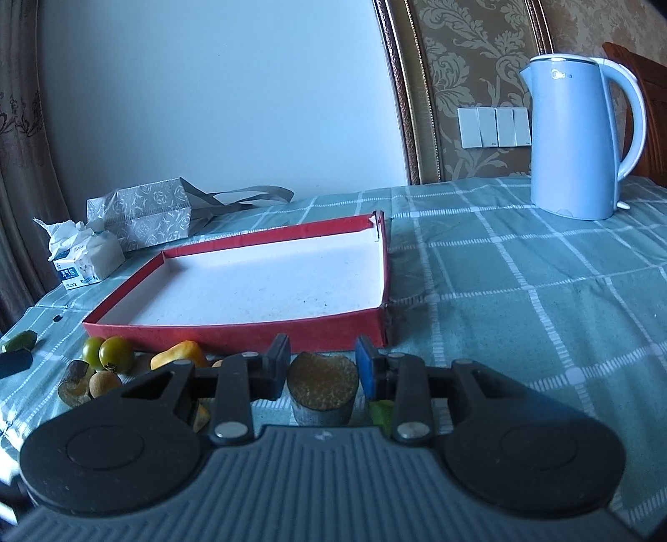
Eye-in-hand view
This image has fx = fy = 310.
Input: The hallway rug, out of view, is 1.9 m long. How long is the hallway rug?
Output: The hallway rug is 1.9 m long.
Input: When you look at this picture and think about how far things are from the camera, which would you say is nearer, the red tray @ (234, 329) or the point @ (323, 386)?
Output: the point @ (323, 386)
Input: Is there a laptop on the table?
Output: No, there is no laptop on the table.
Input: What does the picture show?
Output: The picture shows a black gripper in front of a cloth-covered table with a red-edged box, a light blue kettle and some fruit- or vegetable-like items.
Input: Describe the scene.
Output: A table covered with a blue-green cloth with white lines holds a shallow red-edged box with a white inside, a light blue kettle, a tissue pack and a grey patterned bag. Several fruit- or vegetable-like items lie in front of the box, near a black gripper. Behind the table are a plain pale panel, patterned wallpaper with white switches, and a curtain.
